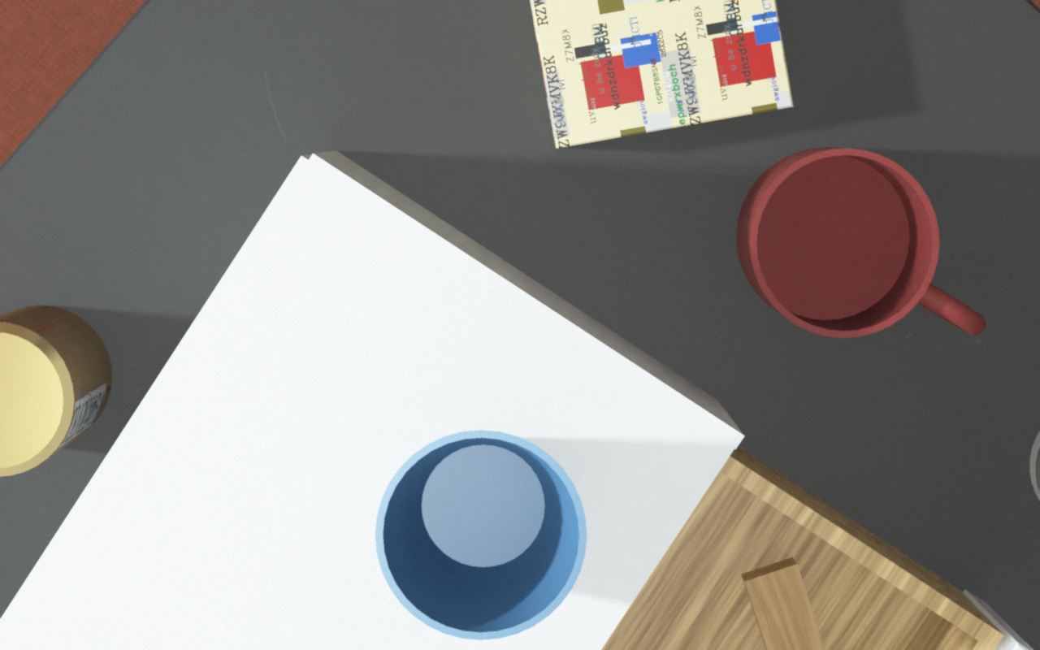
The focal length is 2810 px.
**Question:** How much distance separates the camera from the cup at column 481, row 535?
**Answer:** 115.6 cm.

**Question:** Depth of the spot at pixel column 627, row 537 from the viewer?
**Answer:** 116.0 cm.

**Question:** Roughly how far is the spot at pixel column 867, row 299 from the cup at column 481, row 535 in the actual scene?
**Answer:** 25.1 cm.

**Question:** How far does the mug at column 844, row 244 lie from the point of view of this shot?
**Answer:** 130.3 cm.

**Question:** what is distance between the mug at column 844, row 244 and the spot at pixel column 772, row 639
**Answer:** 18.6 cm.

**Question:** So how far away from us is the spot at pixel column 51, row 390 in this picture?
**Answer:** 118.8 cm.

**Question:** How far off is the spot at pixel column 867, row 299 from whoever took this picture?
**Answer:** 130.4 cm.

